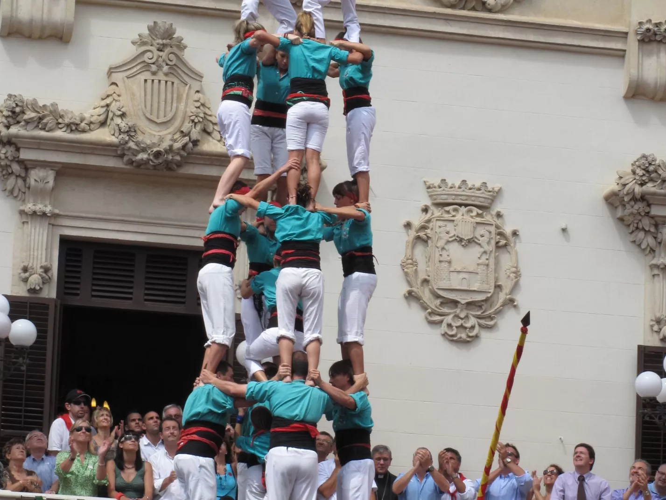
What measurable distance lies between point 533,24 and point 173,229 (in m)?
5.08

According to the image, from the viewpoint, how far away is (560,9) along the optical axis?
2123 cm

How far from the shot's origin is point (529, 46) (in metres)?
21.1

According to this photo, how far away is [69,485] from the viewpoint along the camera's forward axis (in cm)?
1612

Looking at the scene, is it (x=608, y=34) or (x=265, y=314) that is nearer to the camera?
(x=265, y=314)

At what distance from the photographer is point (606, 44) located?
21.2 meters

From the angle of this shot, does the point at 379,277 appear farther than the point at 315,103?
Yes

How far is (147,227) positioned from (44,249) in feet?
4.10

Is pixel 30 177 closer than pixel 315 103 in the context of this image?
No

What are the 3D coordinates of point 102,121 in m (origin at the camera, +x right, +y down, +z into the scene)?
(-2.66, -1.48, 19.77)

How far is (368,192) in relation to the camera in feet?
52.4

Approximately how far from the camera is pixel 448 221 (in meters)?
20.4

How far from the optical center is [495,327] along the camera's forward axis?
66.8ft

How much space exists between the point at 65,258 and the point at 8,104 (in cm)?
190

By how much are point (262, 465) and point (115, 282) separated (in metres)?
5.76

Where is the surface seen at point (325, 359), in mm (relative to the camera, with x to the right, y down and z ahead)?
(-92, 1266, 19782)

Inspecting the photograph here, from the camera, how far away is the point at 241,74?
15.8 m

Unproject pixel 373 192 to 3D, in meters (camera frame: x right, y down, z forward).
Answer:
(0.48, -0.68, 20.33)

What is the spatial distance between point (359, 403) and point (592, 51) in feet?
25.9

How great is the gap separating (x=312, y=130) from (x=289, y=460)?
10.4 ft

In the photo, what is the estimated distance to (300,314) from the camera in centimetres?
1538
